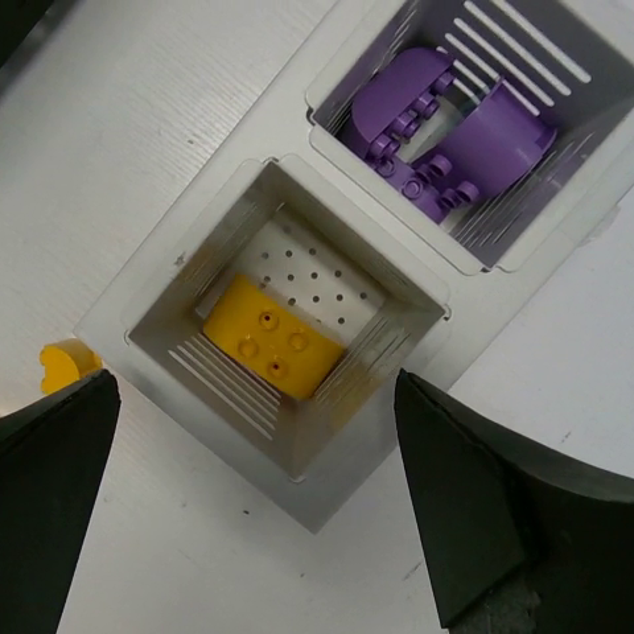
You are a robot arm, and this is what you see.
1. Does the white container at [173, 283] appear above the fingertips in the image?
yes
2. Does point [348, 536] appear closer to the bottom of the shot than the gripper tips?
yes
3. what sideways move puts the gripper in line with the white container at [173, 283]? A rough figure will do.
left 3 centimeters
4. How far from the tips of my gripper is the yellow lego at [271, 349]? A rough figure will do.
9 centimeters
